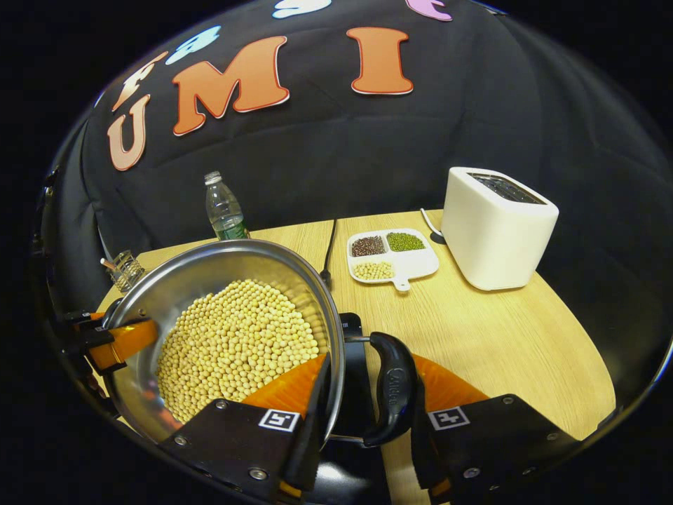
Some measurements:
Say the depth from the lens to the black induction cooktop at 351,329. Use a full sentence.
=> Measured from the camera, the black induction cooktop at 351,329 is 0.224 m away.
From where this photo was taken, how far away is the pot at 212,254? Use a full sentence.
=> In camera coordinates, the pot at 212,254 has a depth of 0.223 m.
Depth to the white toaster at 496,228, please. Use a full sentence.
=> The white toaster at 496,228 lies at roughly 0.215 m from the camera.
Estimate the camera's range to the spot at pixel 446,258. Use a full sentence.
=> The spot at pixel 446,258 lies at roughly 0.359 m from the camera.
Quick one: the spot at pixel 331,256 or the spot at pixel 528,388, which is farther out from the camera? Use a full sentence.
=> Between the spot at pixel 331,256 and the spot at pixel 528,388, the one that lies farther from the camera is the spot at pixel 331,256.
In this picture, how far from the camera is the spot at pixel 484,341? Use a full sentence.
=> From where the picture was taken, the spot at pixel 484,341 is about 0.209 m away.
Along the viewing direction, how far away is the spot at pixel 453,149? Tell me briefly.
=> The spot at pixel 453,149 sits 0.485 m from the camera.
